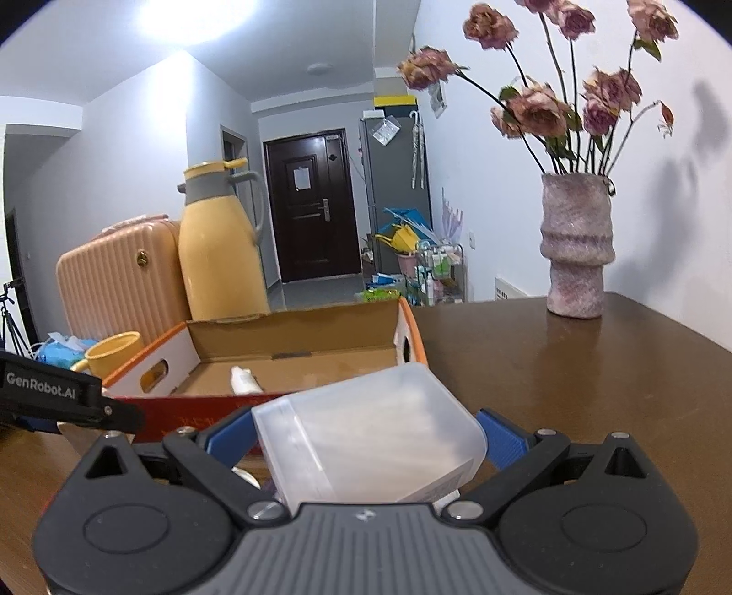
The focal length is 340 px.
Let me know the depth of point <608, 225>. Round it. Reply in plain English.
Looking through the camera, point <608, 225> is about 0.4 metres away.
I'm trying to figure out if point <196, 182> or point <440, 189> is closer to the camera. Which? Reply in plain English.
Depth-wise, of point <196, 182> and point <440, 189>, the nearer is point <196, 182>.
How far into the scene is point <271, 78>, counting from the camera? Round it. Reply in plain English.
In this image, the depth of point <271, 78> is roughly 3.1 metres.
